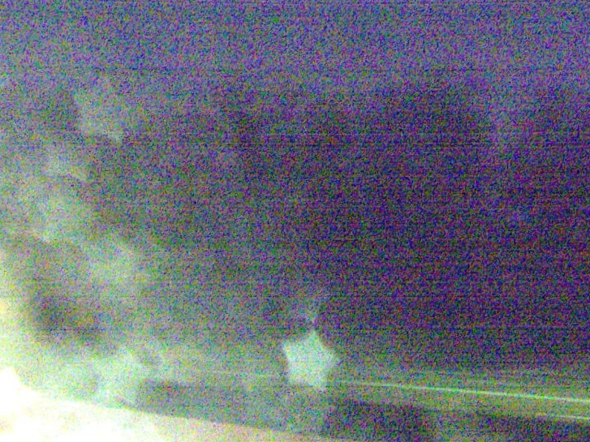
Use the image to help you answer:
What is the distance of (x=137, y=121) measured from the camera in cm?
257

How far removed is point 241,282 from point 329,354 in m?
11.7

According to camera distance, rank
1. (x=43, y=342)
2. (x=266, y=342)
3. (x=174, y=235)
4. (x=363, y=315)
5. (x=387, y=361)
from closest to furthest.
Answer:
(x=387, y=361), (x=363, y=315), (x=266, y=342), (x=43, y=342), (x=174, y=235)

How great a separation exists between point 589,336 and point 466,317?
22.5 feet

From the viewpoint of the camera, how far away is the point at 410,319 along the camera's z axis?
1670 inches

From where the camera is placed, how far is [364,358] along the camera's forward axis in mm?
40885

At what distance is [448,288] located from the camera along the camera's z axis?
41579 mm

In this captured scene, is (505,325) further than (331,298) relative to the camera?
No

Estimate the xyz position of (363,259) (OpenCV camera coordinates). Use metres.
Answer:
(3.85, 2.12, 44.88)

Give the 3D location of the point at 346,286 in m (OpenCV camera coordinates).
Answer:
(3.03, 3.69, 46.31)

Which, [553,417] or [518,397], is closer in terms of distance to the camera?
[553,417]

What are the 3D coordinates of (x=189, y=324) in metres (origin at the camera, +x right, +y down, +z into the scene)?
(-7.08, 6.87, 54.96)

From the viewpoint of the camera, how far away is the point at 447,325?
40.4m

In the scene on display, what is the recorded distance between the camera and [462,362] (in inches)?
1464

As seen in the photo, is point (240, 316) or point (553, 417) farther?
point (240, 316)

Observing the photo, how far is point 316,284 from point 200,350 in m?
8.28

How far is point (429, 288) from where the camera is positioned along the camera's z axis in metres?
42.6

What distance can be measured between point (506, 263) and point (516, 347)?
15.3 feet

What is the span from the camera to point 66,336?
60.1 m

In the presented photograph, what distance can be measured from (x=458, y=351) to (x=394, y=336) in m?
4.64

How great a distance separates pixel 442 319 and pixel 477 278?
2.76m

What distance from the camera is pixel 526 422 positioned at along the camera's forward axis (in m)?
13.3

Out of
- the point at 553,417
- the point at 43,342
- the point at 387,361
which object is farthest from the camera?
the point at 43,342
